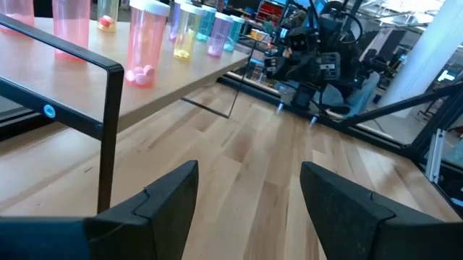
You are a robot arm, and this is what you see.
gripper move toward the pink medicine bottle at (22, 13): Left: 17 centimetres, up: 8 centimetres and forward: 10 centimetres
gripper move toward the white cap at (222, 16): Left: 3 centimetres, up: 10 centimetres and forward: 28 centimetres
